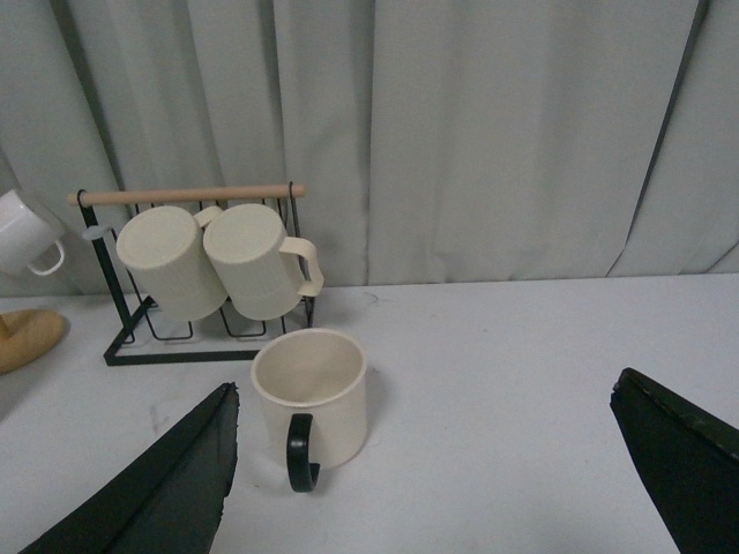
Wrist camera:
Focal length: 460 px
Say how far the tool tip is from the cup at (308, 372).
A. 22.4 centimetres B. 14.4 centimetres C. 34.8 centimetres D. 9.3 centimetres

C

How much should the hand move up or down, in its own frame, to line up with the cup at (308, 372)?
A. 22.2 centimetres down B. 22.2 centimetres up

A

